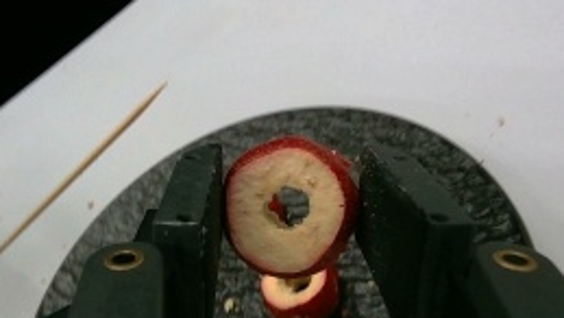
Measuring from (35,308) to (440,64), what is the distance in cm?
26.8

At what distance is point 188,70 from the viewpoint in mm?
394

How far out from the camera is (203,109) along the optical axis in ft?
1.11

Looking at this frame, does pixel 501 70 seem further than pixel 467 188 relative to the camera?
Yes

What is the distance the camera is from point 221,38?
0.42m

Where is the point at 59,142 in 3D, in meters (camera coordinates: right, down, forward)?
(-0.186, -0.014, 0.384)

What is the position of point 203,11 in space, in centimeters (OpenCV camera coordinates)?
(-8.1, -15.2, 48.2)

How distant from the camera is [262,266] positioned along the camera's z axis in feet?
0.33

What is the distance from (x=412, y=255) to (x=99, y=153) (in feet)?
1.02

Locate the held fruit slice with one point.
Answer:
[290, 203]

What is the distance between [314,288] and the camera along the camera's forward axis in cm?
17.1

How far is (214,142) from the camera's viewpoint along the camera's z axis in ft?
0.88

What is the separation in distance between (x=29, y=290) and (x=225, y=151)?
139mm

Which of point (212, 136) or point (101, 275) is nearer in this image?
point (101, 275)

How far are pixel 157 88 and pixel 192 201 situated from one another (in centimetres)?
32.7

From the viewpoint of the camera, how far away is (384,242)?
91mm

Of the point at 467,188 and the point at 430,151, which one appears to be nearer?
the point at 467,188

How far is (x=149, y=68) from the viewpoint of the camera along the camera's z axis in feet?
1.40
